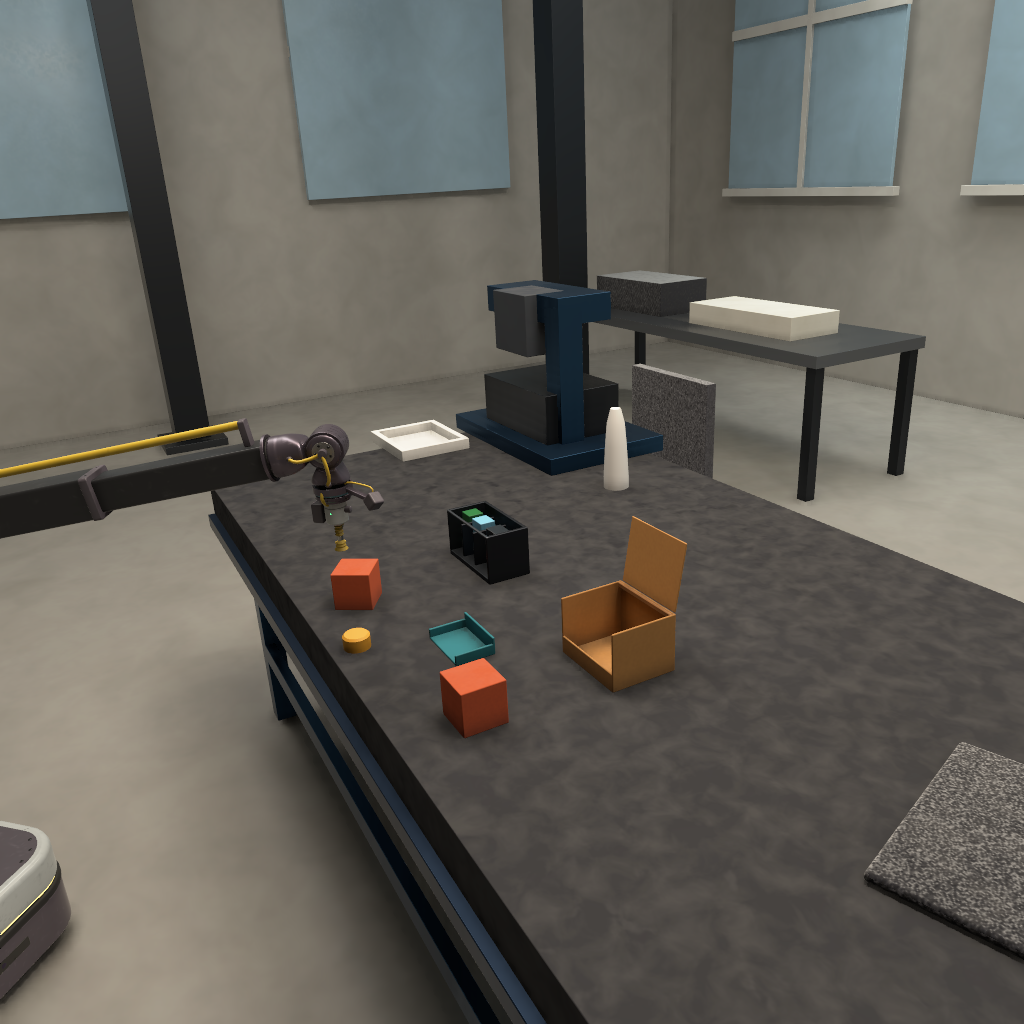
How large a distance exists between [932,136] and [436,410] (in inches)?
148.92

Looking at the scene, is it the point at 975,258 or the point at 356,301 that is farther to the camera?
the point at 356,301

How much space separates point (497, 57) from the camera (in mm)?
6801

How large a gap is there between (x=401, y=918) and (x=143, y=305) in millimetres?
5355

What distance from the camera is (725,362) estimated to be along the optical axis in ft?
24.583

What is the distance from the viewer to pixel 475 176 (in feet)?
22.978

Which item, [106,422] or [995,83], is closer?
[995,83]

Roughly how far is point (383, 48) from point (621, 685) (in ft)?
20.529

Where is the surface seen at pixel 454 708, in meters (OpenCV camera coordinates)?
(-0.090, 0.307, 1.359)

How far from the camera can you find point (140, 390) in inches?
249.94

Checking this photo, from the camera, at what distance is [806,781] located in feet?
4.002

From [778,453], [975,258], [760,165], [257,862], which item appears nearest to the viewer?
[257,862]

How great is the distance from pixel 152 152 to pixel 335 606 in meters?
4.550

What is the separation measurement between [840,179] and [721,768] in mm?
6034

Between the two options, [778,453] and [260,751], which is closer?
[260,751]

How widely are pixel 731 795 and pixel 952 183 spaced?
5656 mm

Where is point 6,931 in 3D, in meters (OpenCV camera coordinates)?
(-1.078, 0.894, 1.854)

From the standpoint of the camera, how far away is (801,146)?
6.437 m

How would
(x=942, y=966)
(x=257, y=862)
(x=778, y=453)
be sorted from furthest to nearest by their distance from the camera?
(x=778, y=453), (x=257, y=862), (x=942, y=966)

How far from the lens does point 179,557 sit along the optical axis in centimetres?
411.2

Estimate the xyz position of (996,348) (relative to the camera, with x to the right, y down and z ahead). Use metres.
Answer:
(3.104, -1.048, 5.574)

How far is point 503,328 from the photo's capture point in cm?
268.3

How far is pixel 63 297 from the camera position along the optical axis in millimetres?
5939
